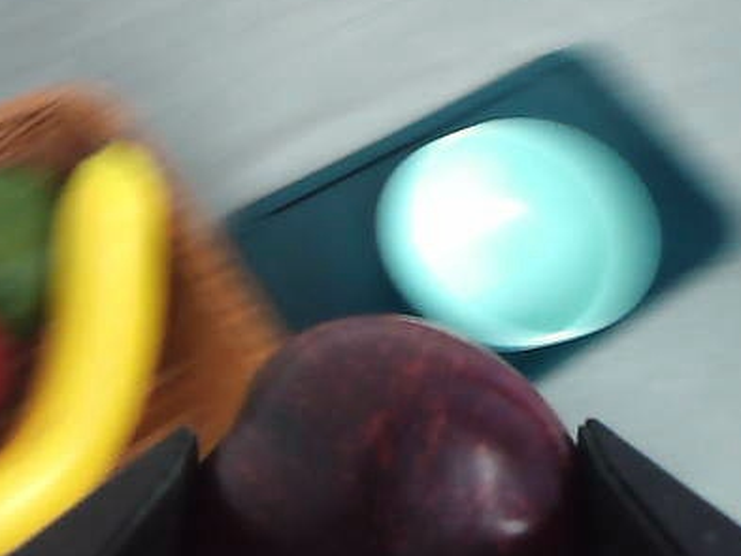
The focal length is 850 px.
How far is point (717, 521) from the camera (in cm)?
9.2
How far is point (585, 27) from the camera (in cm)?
55.5
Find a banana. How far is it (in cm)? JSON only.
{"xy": [102, 342], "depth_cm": 36.8}
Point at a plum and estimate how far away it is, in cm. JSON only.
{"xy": [387, 526], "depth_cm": 9.6}
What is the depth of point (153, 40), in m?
0.518
